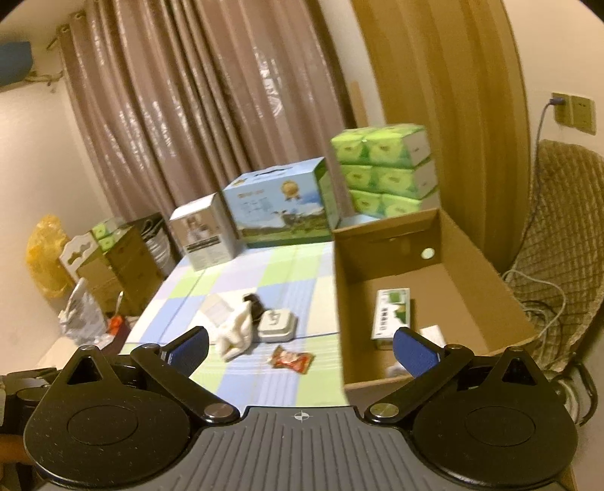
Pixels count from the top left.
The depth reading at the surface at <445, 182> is 29.7 inches.
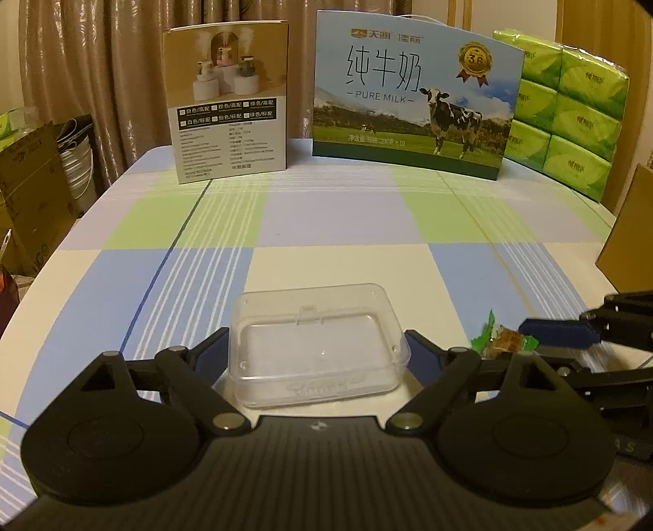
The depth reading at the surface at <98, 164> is 41.4 inches.
